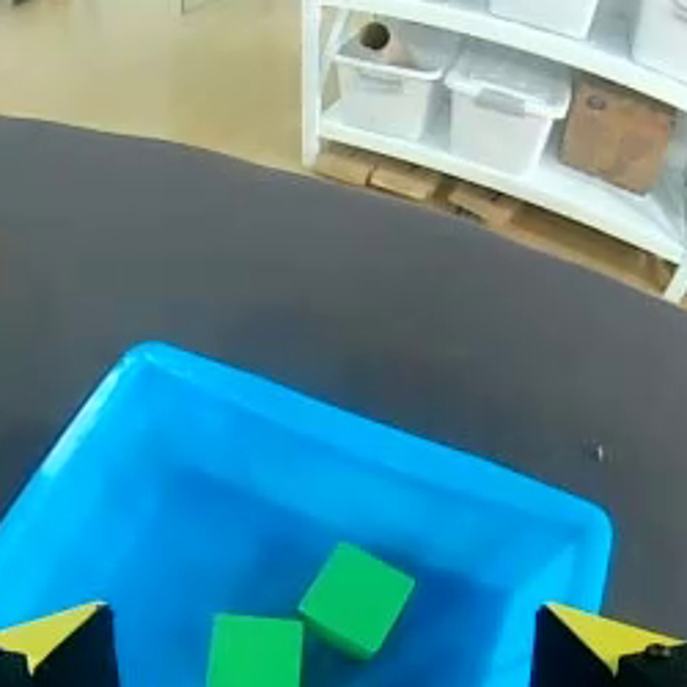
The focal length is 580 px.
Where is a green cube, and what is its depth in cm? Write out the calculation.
Location: (355, 600)
Endpoints: (317, 578), (392, 623)
Apparent size = √((392 − 317)² + (623 − 578)²) = 87 px
True size ≈ 2.9 cm
Distance from the camera = focal length × true size / apparent size = 580 × 2.9 / 87 = 19.3 cm
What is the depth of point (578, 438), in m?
0.265
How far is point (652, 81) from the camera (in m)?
0.985
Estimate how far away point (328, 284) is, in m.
0.313
